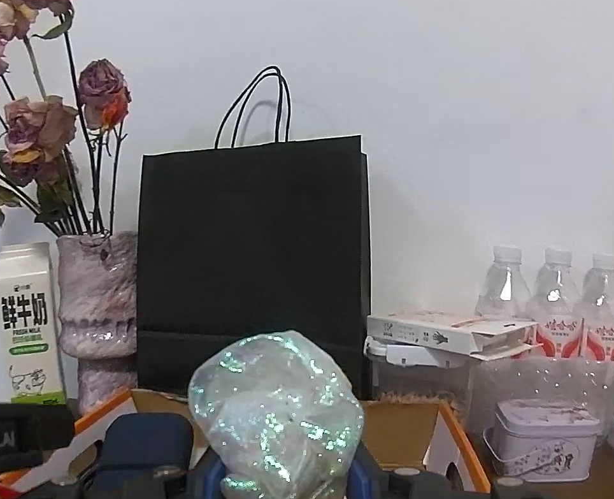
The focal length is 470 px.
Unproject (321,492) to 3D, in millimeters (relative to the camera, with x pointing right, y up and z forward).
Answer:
(4, -62, 110)

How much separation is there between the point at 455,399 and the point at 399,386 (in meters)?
0.06

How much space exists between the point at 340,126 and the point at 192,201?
0.20 meters

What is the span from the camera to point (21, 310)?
1.615ft

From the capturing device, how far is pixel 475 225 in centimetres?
53.6

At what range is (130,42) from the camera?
0.63 meters

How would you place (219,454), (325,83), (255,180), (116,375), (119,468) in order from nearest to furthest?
(219,454) → (119,468) → (255,180) → (116,375) → (325,83)

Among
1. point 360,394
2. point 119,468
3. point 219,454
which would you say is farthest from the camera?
point 360,394

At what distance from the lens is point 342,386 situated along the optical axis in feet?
0.40

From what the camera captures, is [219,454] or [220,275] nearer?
[219,454]

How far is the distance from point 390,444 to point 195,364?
8.73 inches

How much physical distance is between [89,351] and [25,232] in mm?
312

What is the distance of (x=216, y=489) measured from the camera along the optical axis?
0.10 m

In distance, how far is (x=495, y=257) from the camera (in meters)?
0.51

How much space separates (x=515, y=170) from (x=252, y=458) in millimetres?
513

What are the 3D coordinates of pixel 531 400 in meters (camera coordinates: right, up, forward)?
(0.247, -0.154, 0.454)

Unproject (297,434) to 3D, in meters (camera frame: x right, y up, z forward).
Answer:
(-0.002, -0.046, 0.112)

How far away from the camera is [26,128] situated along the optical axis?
41.9 centimetres

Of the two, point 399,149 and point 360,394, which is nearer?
point 360,394

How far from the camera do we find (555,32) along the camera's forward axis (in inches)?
19.82

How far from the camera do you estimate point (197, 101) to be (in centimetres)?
60.9

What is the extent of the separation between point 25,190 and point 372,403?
1.685 feet

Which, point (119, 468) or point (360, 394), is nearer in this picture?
point (119, 468)
